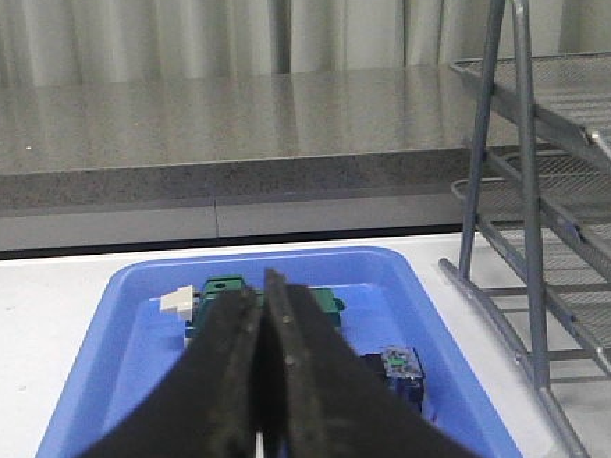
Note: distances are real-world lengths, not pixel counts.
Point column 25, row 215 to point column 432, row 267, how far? Around 41.8cm.
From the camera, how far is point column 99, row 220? Around 71.5cm.
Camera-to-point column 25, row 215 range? Around 70.2cm.
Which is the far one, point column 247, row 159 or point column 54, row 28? Point column 54, row 28.
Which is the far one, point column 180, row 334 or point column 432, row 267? Point column 432, row 267.
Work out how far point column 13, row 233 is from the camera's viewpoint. Around 70.9cm.
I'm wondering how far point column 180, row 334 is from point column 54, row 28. Around 82.3cm.
